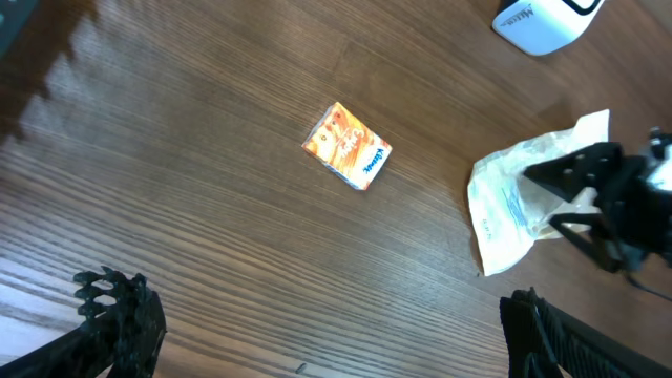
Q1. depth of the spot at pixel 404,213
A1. about 15.0 inches

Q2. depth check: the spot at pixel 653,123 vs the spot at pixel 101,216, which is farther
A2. the spot at pixel 653,123

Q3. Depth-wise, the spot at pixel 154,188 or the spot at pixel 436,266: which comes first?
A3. the spot at pixel 154,188

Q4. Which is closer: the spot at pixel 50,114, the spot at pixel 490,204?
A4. the spot at pixel 50,114

